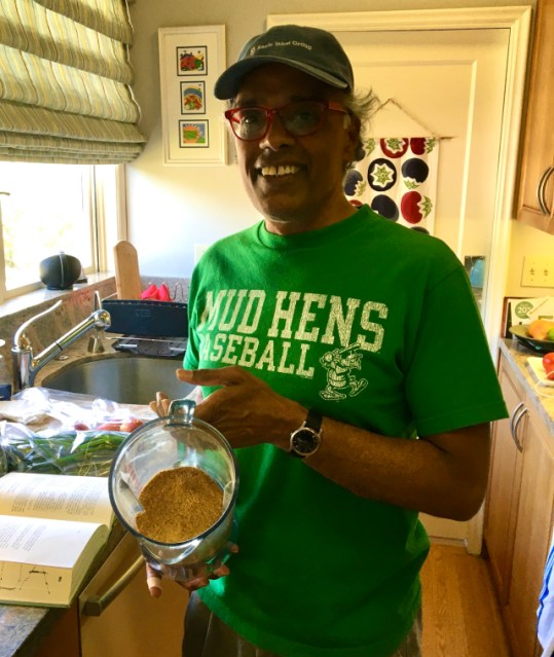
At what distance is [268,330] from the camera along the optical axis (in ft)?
3.00

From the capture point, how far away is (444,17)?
2168 mm

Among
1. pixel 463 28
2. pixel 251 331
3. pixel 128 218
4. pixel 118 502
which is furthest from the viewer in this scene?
pixel 128 218

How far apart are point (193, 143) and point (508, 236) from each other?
128 cm

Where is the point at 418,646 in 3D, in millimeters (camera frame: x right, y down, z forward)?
(225, 504, 960)

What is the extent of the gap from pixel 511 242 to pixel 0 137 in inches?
70.2

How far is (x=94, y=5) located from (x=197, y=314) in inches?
63.5

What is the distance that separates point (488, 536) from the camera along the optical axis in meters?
2.38

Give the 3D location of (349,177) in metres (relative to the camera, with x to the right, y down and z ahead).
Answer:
(0.29, -0.60, 2.42)

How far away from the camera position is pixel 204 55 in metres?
2.33

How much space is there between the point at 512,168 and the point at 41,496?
196 centimetres

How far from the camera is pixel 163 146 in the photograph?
246cm

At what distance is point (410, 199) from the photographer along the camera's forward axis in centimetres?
239

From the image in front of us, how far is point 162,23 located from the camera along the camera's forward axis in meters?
2.36

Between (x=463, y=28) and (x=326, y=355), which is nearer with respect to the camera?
(x=326, y=355)

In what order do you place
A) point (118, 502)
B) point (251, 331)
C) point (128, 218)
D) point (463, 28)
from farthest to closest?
point (128, 218)
point (463, 28)
point (251, 331)
point (118, 502)

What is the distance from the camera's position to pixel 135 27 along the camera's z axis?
2.39 meters

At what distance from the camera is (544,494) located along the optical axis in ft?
5.41

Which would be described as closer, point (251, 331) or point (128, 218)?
point (251, 331)

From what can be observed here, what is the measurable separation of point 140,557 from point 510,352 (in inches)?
60.1

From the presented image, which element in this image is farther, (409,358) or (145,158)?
(145,158)

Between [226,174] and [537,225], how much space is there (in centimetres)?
120

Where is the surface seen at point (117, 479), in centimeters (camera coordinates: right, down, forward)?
(-21, 20, 80)
